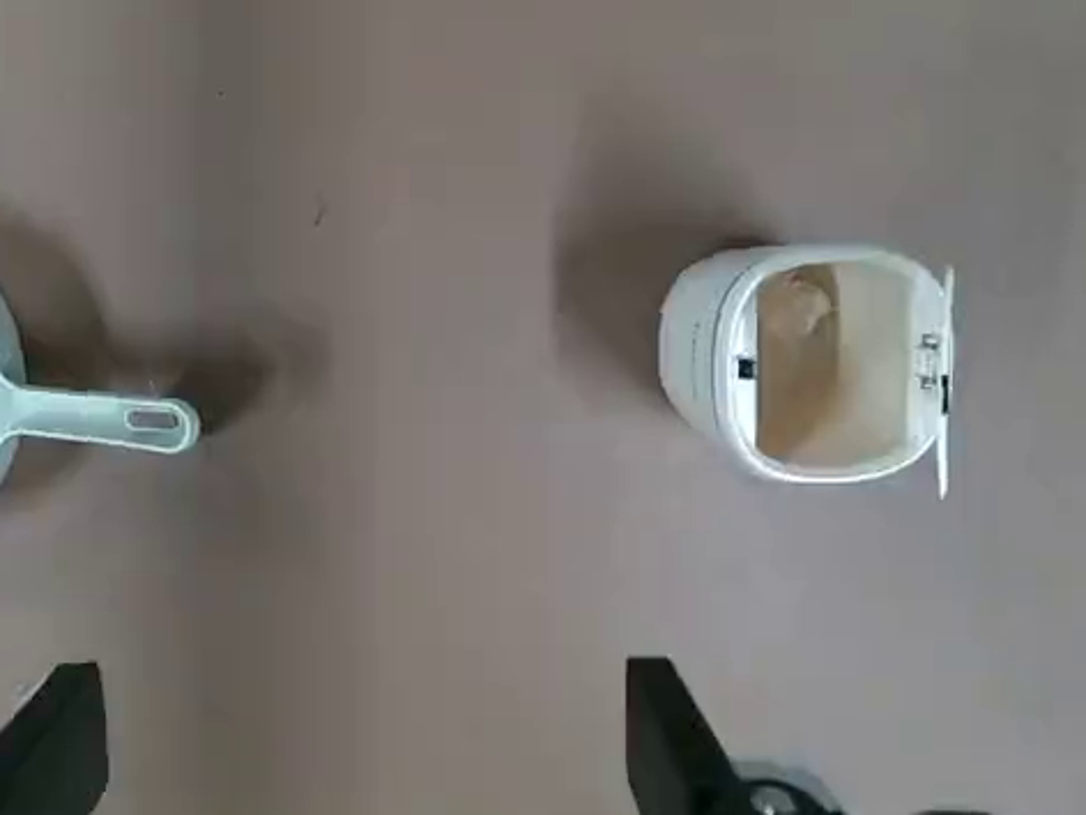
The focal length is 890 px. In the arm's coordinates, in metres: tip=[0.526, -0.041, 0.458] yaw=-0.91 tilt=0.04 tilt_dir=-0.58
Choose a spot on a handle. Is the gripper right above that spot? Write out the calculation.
Handle: pixel (150, 424)
Going straight down, the gripper lands at: (385, 366)
Gap right in the image ≈ -0.146 m
Gap up in the image ≈ -0.028 m
Image right, in the arm's axes = (cos(yaw), sin(yaw)) = (cos(-0.91), sin(-0.91)) = (0.614, -0.790)
Image up, in the arm's axes = (-sin(yaw), cos(yaw)) = (0.790, 0.614)
Move = gap right × image right + gap up × image up = -0.146 × (0.614, -0.790) + (-0.028) × (0.790, 0.614) = (-0.112, 0.098) m
New position = tip + move = (0.526, -0.041) + (-0.112, 0.098) = (0.414, 0.057) m
Length of the move = √((-0.112)² + 0.098²) = 0.149 m
Lined up (within 0.02 m)? 0.149 ≥ 0.02, so no
